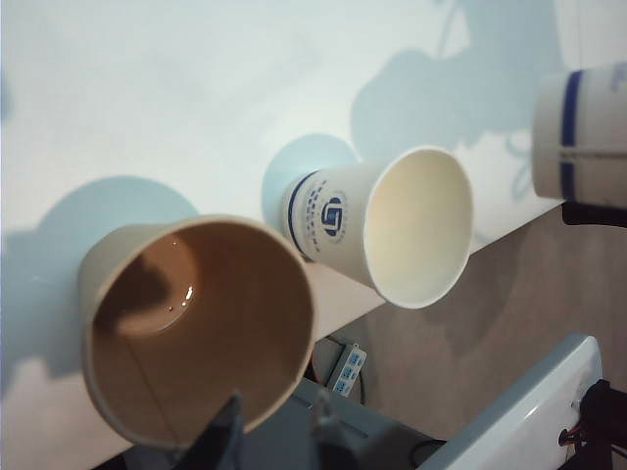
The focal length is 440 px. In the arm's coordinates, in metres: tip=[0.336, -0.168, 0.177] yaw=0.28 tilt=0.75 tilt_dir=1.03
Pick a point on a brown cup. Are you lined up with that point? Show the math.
Brown cup: at (199, 308)
Where the gripper would land, going straight down: (132, 304)
Gap right in the picture ≈ 0.030 m
Gap up in the picture ≈ -0.003 m
Picture right, in the arm's axes = (cos(yaw), sin(yaw)) = (cos(0.28), sin(0.28)) = (0.961, 0.276)
Picture up, in the arm's axes = (-sin(yaw), cos(yaw)) = (-0.276, 0.961)
Move = gap right * picture right + gap up * picture up = 0.030 * (0.961, 0.276) + (-0.003) * (-0.276, 0.961) = (0.030, 0.005) m
New position = tip + move = (0.336, -0.168) + (0.030, 0.005) = (0.366, -0.163) m
Distance to move = sqrt(0.030^2 + 0.005^2) = 0.030 m
Lined up (within 0.02 m)? 0.030 >= 0.02, so no
